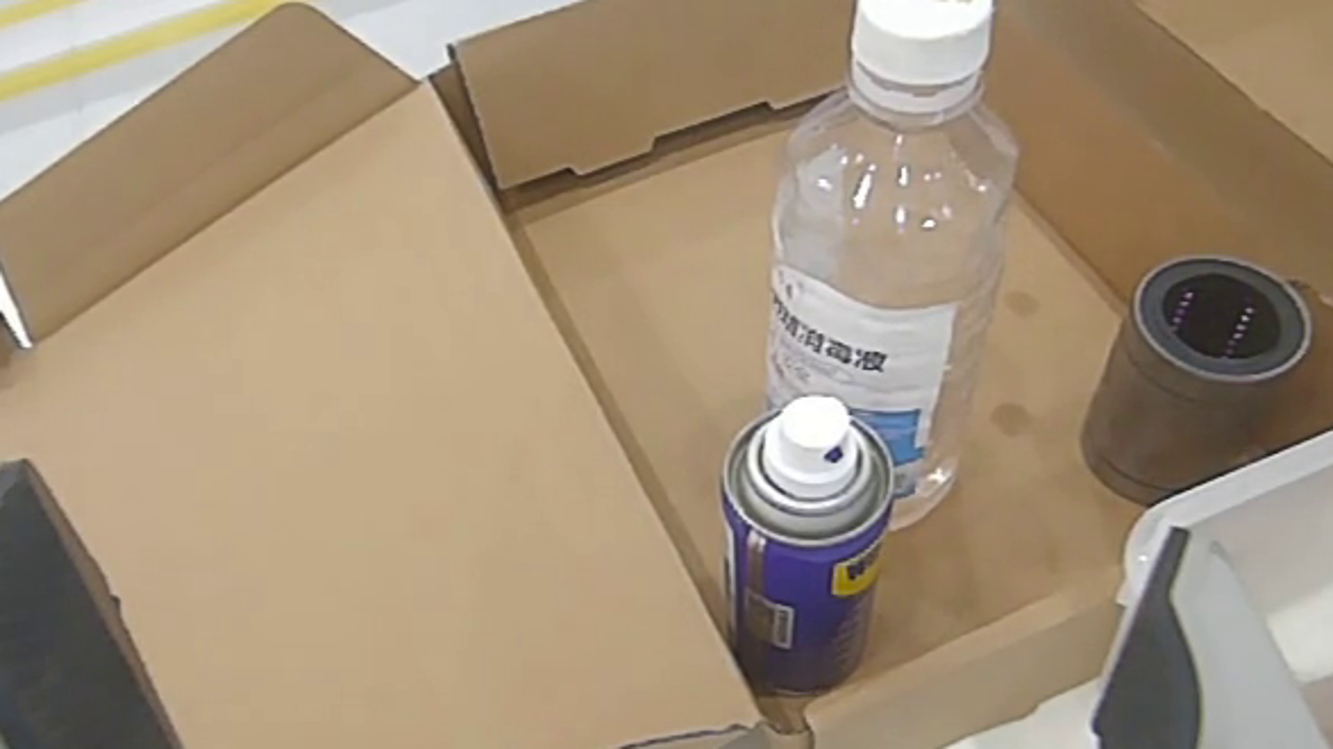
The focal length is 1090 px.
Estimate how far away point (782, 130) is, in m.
0.492
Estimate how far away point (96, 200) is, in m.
0.438
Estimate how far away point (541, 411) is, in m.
0.340
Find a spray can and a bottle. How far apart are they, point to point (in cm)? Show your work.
Spray can: pixel (807, 484), depth: about 26.5 cm
Bottle: pixel (898, 178), depth: about 26.3 cm
Gap in the image plane: about 7.8 cm
Depth gap = 26.5 - 26.3 = 0.2 cm
Straight-line distance = sqrt(gap in the image plane^2 + depth gap^2) = sqrt(7.8^2 + 0.2^2) = 7.8 cm
